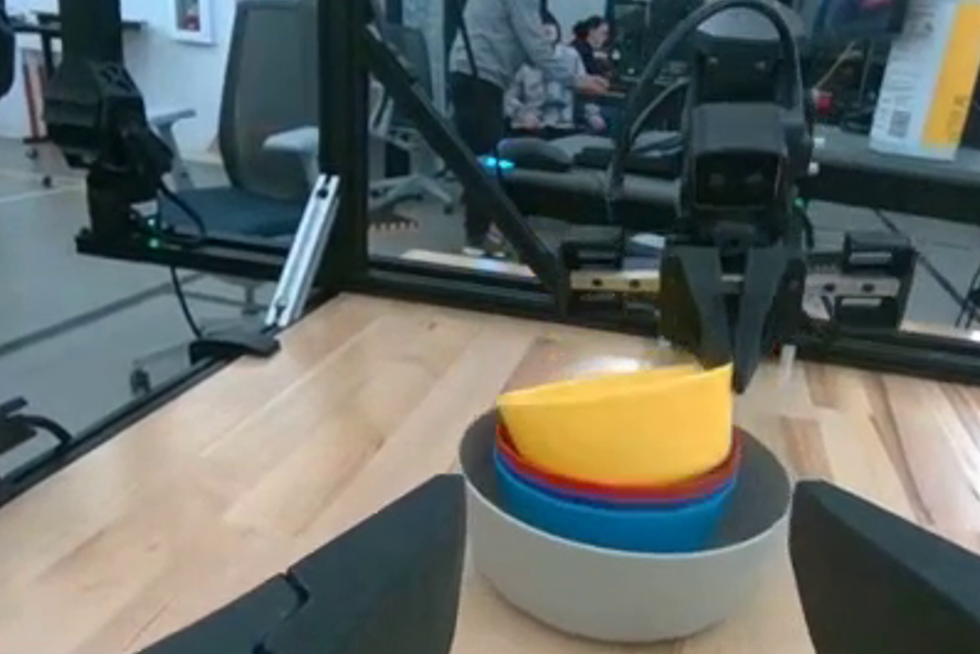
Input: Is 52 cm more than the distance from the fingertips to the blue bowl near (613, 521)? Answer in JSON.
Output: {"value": true}
